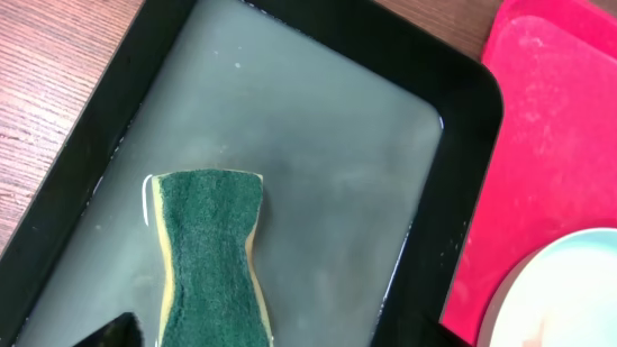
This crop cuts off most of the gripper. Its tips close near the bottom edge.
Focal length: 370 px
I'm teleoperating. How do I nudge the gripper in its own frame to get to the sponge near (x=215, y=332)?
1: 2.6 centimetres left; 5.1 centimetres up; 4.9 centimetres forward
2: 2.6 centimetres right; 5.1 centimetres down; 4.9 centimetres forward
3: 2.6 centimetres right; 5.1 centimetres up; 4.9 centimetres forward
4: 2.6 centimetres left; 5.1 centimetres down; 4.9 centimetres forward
4
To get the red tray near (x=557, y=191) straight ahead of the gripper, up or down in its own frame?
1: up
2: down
2
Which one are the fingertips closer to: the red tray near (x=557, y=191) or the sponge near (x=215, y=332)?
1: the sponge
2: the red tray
1
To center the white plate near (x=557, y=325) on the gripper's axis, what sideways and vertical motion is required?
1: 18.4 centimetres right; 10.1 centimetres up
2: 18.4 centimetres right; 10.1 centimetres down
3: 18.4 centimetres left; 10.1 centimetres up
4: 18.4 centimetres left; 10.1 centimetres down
2
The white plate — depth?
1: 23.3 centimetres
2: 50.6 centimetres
1
